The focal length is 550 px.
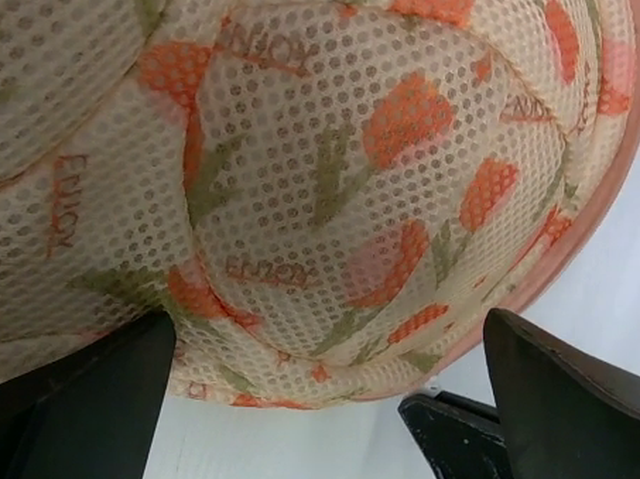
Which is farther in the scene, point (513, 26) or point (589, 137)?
point (589, 137)

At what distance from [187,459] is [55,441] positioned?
0.10m

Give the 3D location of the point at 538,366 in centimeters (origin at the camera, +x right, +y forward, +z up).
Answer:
(4.3, 10.8, -2.5)

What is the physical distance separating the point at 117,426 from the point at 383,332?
0.274 feet

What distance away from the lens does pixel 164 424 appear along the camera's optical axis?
16.5 cm

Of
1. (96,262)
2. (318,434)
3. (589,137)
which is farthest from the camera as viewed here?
(318,434)

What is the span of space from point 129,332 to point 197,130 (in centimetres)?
4.8

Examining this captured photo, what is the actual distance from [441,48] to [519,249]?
0.277 feet

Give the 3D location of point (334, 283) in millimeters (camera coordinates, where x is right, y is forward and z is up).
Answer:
(4, 142, -11)

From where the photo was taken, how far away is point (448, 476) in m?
0.21

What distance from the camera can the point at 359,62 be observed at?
0.11 metres

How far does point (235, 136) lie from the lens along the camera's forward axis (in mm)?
112

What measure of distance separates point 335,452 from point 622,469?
0.17 metres

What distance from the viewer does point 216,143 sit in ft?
0.37

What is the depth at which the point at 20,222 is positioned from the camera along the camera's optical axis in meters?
0.10

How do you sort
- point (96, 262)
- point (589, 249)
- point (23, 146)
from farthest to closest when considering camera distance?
point (589, 249)
point (96, 262)
point (23, 146)

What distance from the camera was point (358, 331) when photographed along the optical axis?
160mm

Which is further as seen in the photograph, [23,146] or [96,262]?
[96,262]

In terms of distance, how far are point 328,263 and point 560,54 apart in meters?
0.08

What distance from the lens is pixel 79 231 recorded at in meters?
0.11

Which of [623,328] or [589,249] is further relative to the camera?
[623,328]

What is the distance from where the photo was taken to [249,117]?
0.362 ft

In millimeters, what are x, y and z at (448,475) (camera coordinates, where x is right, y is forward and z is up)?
(50, 211, -91)
